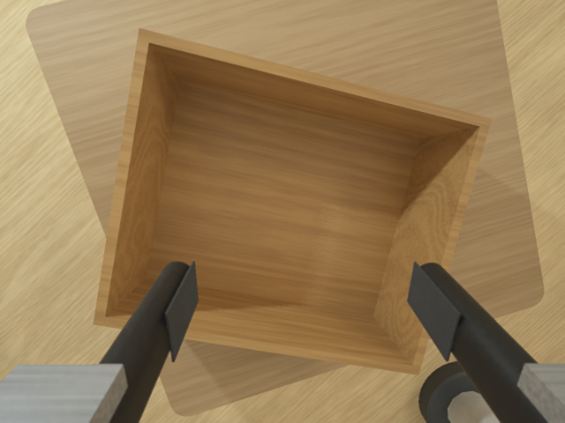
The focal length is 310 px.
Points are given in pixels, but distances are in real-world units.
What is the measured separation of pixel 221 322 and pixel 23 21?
31.6 cm

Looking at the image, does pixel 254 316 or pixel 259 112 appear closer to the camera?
pixel 254 316

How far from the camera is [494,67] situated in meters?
0.309

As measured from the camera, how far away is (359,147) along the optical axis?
305 mm

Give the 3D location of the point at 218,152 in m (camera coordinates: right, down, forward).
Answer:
(-0.062, -0.057, 0.295)

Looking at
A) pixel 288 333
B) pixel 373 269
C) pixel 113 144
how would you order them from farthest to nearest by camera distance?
1. pixel 373 269
2. pixel 113 144
3. pixel 288 333

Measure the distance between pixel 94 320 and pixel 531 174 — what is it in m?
0.433

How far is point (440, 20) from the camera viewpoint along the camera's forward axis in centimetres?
29.8

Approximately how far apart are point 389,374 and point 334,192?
0.217m

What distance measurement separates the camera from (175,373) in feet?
1.060

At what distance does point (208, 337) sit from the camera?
22.9 cm

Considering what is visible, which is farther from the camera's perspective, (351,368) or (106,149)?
(351,368)

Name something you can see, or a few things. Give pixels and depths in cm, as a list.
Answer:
- bin (284,203): 30.6 cm

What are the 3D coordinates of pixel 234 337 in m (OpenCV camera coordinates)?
(-0.036, 0.096, 0.231)

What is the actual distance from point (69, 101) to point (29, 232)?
0.130 meters

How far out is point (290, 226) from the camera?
31.0cm

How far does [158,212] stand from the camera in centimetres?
29.7

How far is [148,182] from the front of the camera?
0.254m
